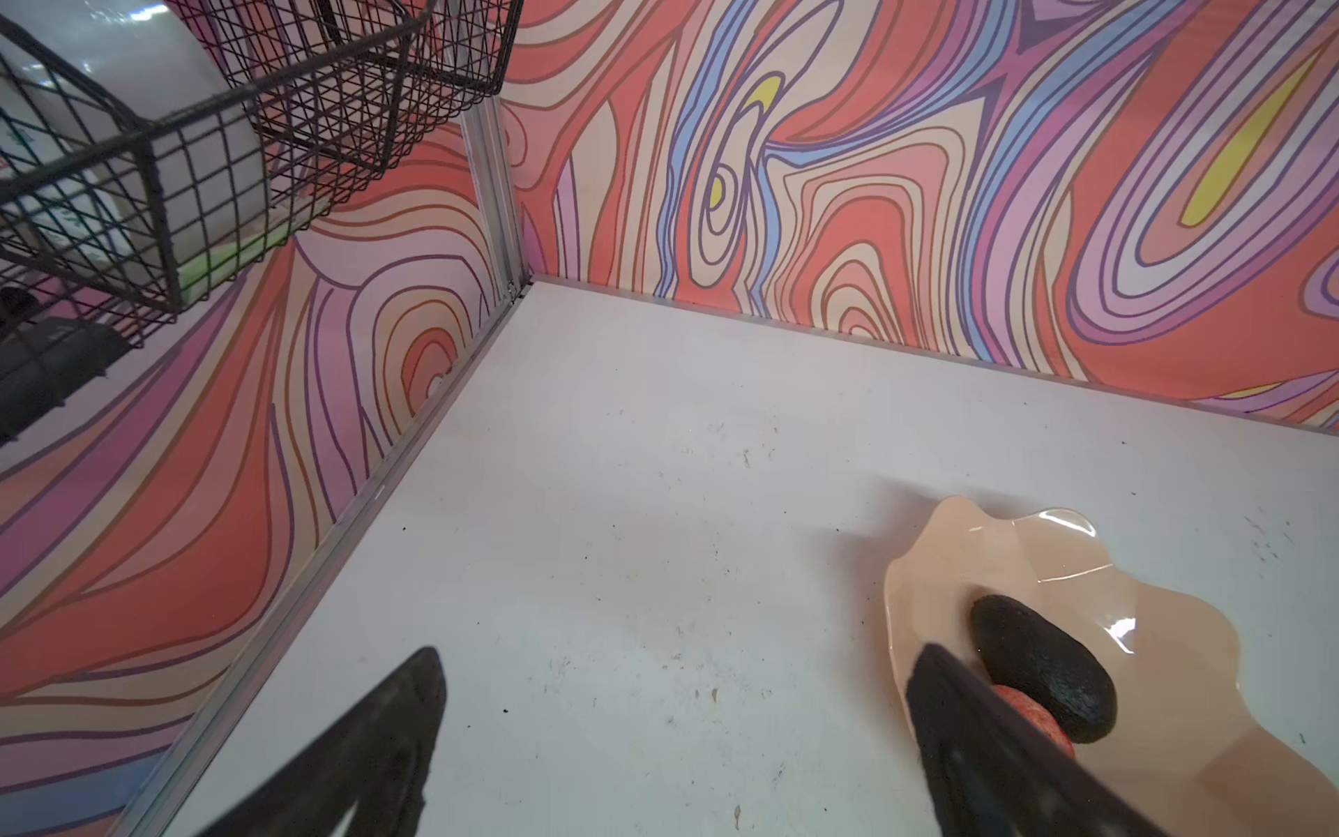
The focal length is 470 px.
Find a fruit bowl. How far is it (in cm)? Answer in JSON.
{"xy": [1188, 757], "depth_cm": 30.8}
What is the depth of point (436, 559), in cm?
38.1
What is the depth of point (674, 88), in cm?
49.1
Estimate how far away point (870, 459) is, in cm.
47.9
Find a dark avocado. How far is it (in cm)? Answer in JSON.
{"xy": [1034, 658], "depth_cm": 31.6}
